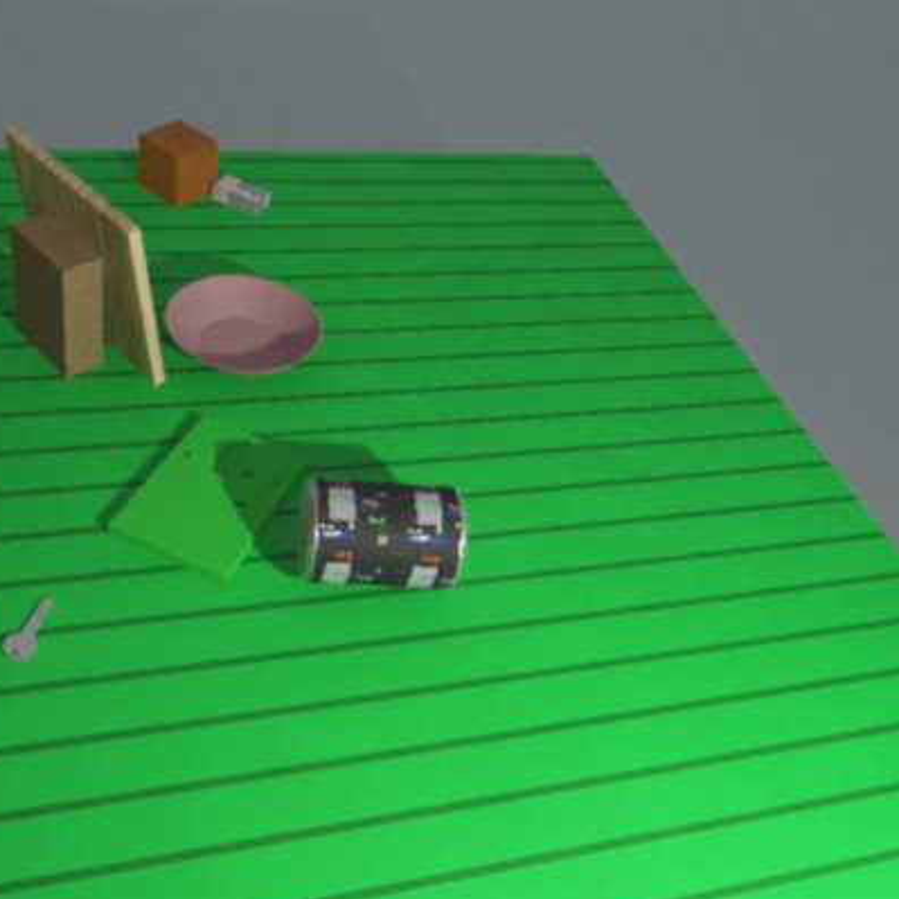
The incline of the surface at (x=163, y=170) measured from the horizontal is 90 deg.
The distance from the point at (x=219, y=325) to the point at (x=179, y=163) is 20 centimetres.
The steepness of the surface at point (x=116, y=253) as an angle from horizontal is 79 deg.
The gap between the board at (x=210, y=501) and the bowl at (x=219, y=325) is 4 centimetres.
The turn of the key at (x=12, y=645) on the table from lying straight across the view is 87 deg.
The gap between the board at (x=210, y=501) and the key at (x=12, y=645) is 7 centimetres.
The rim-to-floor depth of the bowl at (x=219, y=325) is 3 centimetres.
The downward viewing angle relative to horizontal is 41 deg.
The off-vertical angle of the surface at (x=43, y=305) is 0 deg.
